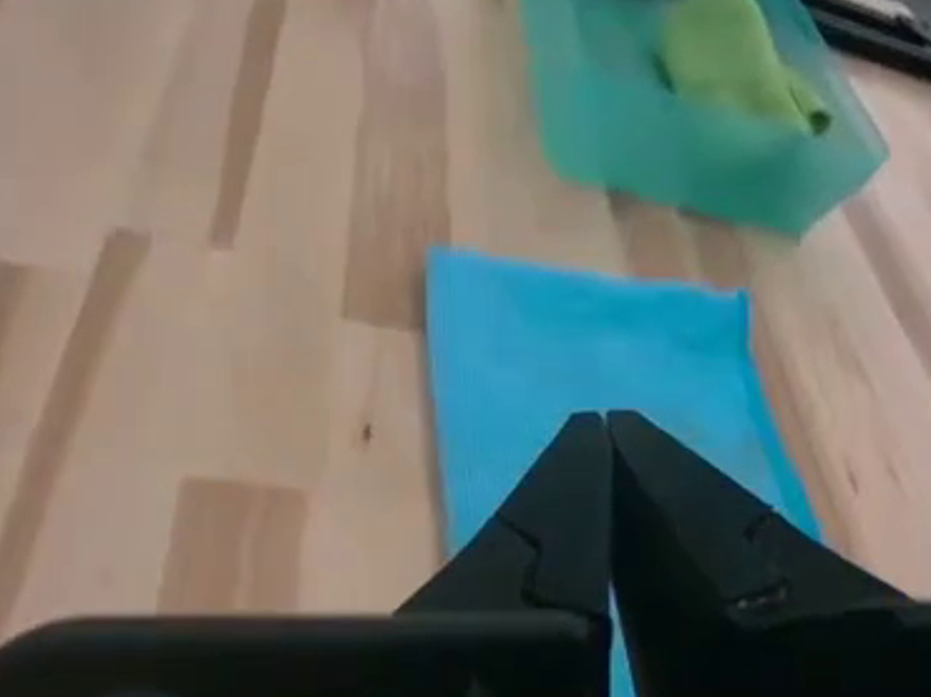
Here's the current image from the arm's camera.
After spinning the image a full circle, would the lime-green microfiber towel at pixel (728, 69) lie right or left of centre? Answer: right
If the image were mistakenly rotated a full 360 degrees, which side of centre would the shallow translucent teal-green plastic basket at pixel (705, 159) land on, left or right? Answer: right
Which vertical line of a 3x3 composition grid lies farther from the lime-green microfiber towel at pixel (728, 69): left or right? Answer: left
